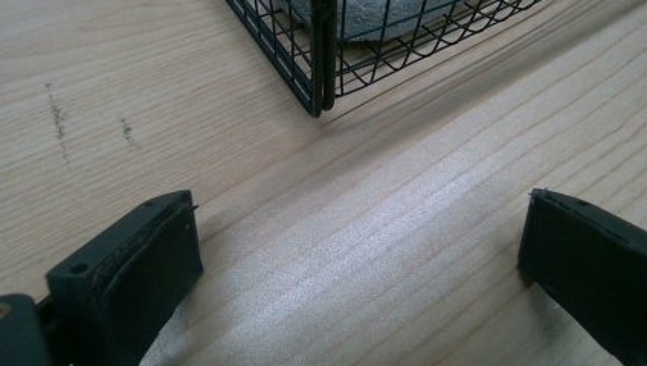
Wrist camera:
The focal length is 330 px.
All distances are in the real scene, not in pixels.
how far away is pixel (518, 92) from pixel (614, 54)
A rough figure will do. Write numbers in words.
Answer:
Forty-nine millimetres.
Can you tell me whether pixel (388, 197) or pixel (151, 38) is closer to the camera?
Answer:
Pixel (388, 197).
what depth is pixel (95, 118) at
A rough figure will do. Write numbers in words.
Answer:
One hundred twenty-three millimetres.
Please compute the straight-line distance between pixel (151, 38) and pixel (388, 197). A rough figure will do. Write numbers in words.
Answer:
One hundred twenty-one millimetres.
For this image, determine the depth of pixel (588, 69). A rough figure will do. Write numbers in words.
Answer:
One hundred thirty-two millimetres.
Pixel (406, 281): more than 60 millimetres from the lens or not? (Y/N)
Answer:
Y.
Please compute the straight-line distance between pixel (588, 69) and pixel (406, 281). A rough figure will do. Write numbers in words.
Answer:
One hundred sixteen millimetres.
